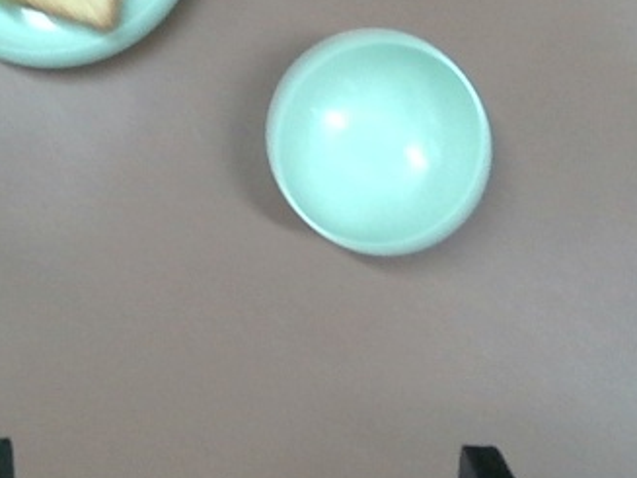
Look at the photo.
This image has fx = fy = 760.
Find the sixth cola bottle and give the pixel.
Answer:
I can't spot any sixth cola bottle.
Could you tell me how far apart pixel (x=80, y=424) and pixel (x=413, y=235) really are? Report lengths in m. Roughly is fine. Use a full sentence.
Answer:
The direct distance between pixel (x=80, y=424) and pixel (x=413, y=235) works out to 0.25 m.
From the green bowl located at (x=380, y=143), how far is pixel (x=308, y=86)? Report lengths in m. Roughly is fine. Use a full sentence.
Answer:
Pixel (x=308, y=86) lies at a distance from the green bowl located at (x=380, y=143) of about 0.07 m.
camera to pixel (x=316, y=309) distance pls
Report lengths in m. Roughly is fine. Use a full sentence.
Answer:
Measured from the camera, pixel (x=316, y=309) is 0.51 m away.
